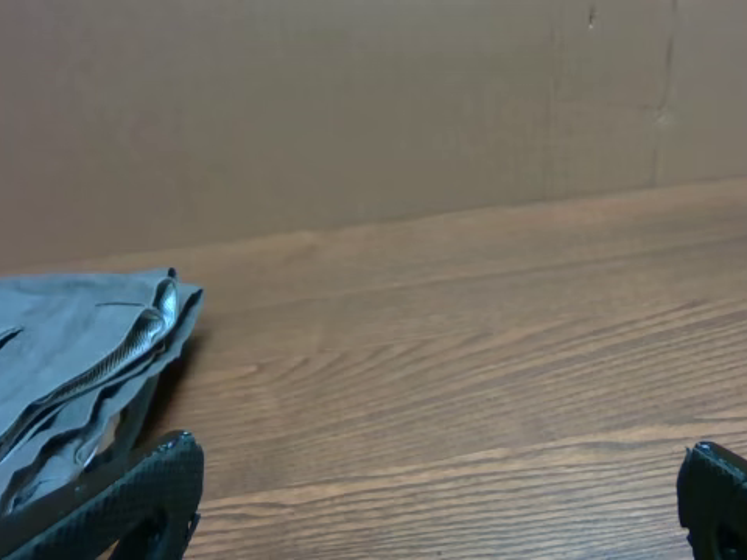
the grey cloth at (61, 341) left-right relation to gripper: left
the grey cloth at (61, 341) distance from viewpoint (cm): 30.3
